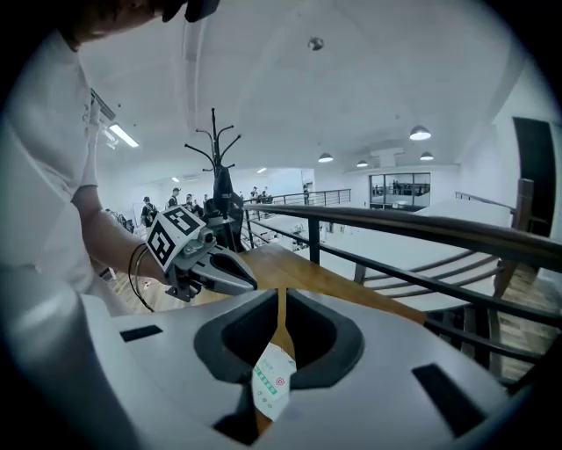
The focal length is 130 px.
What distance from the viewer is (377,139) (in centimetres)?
420.4

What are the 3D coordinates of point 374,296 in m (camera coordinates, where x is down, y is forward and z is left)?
(0.268, 0.395, -0.345)

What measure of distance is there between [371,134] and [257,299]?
6.260 m

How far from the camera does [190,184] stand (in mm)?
5375

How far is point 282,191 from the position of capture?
6.224m

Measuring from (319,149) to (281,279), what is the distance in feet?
20.671

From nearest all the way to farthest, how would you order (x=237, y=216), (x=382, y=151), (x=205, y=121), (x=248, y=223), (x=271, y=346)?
(x=271, y=346), (x=237, y=216), (x=248, y=223), (x=205, y=121), (x=382, y=151)

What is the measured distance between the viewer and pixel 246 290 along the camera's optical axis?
0.191 meters

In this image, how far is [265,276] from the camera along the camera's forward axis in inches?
25.07

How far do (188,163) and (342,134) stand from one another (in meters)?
5.984

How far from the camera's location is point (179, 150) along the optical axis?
3613mm

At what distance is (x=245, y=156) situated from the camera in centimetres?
457.0

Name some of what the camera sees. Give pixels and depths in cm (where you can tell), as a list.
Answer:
- coat stand (217, 163): 80.3 cm
- railing (413, 228)
- tabletop (303, 275): 60.5 cm

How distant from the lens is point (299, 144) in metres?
4.976

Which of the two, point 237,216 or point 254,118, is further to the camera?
point 254,118

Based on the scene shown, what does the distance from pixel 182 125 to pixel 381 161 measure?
7502 mm

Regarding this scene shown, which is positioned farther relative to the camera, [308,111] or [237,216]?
[308,111]

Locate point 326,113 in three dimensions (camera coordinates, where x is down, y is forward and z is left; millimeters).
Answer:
(-3313, 3182, -1345)
